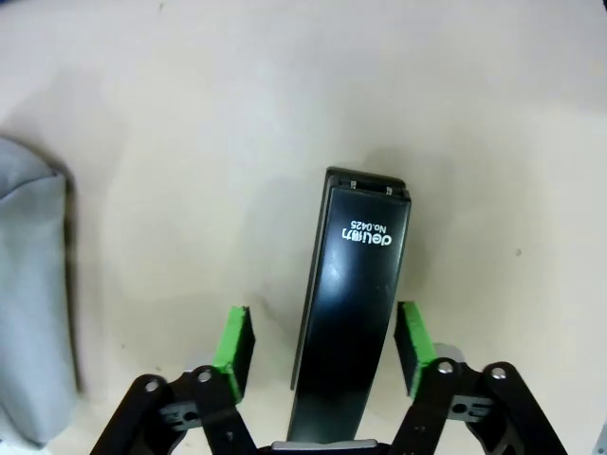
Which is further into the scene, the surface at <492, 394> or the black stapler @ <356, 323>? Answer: the black stapler @ <356, 323>
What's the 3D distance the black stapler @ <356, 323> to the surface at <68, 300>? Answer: 17.4cm
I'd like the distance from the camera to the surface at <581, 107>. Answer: 11.7cm
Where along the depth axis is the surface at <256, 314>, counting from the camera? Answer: 16.5cm
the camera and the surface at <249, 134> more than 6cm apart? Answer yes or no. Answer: yes
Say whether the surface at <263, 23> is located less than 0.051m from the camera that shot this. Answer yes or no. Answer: no
